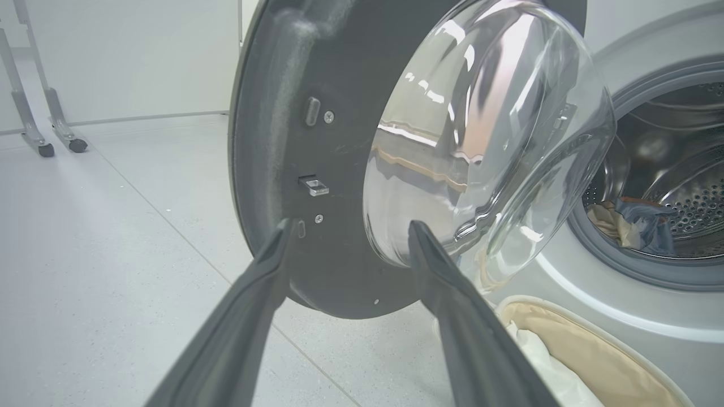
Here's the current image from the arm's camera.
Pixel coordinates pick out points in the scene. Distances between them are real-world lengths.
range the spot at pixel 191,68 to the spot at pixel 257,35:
183.2 centimetres
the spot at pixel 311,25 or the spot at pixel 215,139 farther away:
the spot at pixel 215,139
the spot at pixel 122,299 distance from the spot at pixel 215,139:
113.8 centimetres
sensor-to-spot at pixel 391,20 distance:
16.7 centimetres
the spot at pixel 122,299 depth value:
62.5 centimetres
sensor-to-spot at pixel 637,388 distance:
43.5 centimetres
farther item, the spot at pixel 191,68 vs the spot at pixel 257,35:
the spot at pixel 191,68
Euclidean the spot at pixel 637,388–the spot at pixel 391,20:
67.5 centimetres
